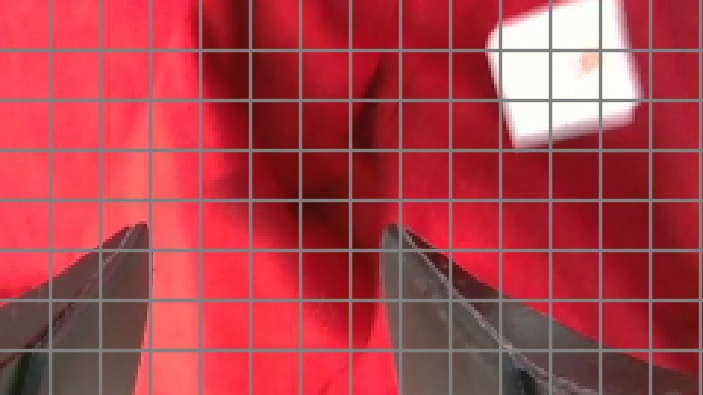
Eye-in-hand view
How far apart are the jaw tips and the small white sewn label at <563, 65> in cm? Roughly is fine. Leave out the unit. 8
